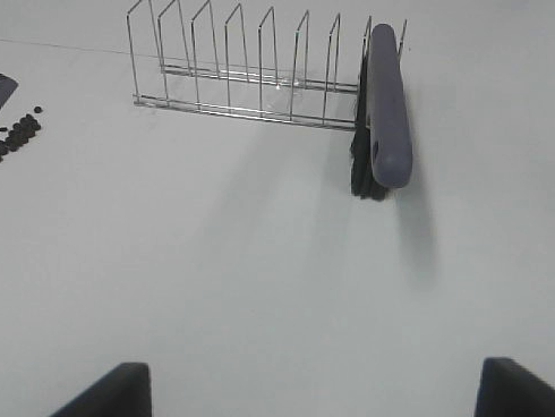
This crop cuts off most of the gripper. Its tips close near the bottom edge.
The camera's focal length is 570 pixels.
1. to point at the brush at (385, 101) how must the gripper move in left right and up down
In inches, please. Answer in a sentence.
Slide 2.6 inches to the right and 0.9 inches up.
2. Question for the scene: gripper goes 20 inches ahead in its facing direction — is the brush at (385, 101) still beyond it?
No.
